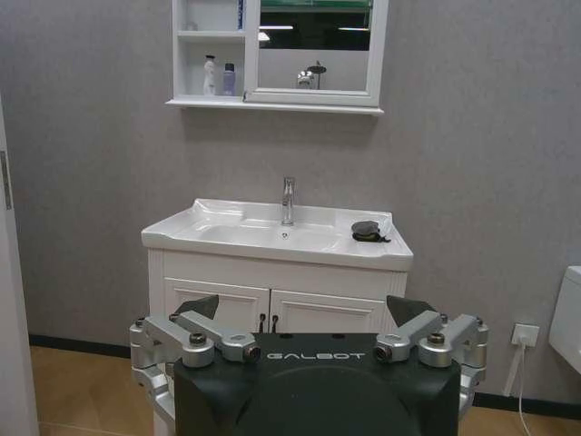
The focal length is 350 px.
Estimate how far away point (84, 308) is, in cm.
163.4
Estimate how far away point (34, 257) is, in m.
1.612
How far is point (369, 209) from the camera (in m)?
1.344
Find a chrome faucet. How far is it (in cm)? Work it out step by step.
Location: (289, 181)
Edges: (287, 225), (288, 177)
Size in the image = sqrt((288 - 287)^2 + (225 - 177)^2) = 48 px
Real size ≈ 18.2 cm
Distance from the camera = focal length * real size / size in the image = 350 * 18.2 / 48 = 132.7 cm
